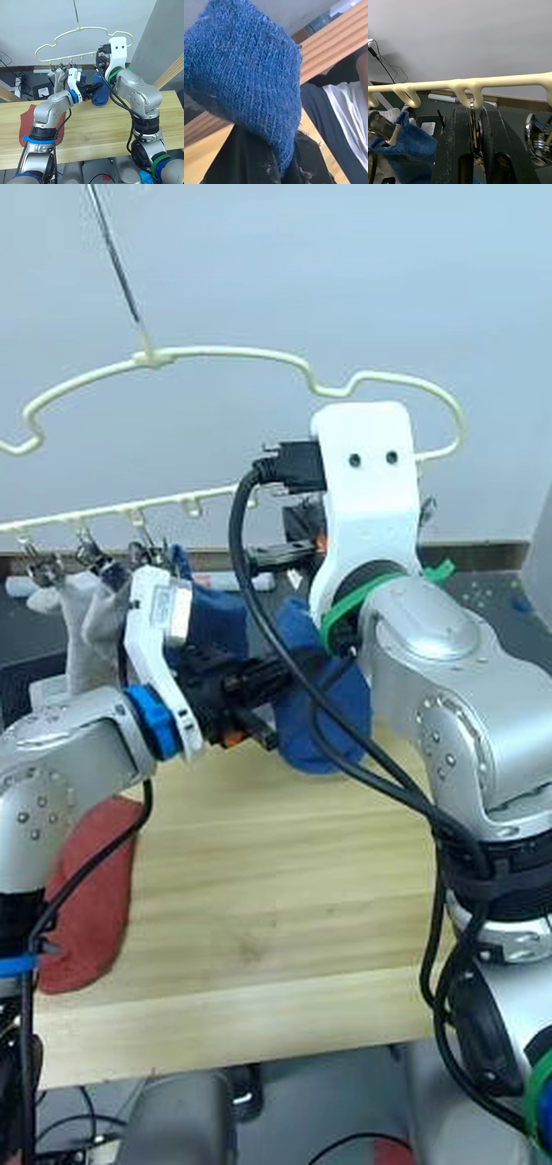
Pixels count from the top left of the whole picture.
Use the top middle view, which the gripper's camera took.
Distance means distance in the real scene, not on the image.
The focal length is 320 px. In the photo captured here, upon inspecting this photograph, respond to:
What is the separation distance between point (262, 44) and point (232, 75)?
1.3cm

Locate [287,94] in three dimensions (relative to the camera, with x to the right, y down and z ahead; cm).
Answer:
(0.2, 0.1, 7.8)

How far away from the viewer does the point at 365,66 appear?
0.969 meters

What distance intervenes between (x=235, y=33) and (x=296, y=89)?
20 millimetres

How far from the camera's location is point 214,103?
76mm

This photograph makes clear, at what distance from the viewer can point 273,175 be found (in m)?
0.063

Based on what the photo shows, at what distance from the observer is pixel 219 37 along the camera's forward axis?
0.078 metres

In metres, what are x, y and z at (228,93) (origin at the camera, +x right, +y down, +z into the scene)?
(-0.011, 0.000, 0.073)

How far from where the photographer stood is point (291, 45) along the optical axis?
87 mm

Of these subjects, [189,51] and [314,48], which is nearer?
[189,51]

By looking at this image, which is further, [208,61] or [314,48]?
[314,48]

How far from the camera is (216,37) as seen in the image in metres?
0.078

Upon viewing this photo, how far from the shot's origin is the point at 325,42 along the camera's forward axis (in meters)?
0.432

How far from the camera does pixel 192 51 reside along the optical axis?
0.249 ft

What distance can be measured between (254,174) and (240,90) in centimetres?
2.0

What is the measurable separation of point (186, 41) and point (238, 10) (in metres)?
0.017

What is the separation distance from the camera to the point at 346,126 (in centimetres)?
98.5

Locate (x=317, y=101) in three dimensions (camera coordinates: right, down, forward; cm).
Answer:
(11.4, 2.8, 93.5)

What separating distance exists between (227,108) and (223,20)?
2.4cm

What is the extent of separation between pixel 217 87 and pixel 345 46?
0.374 meters
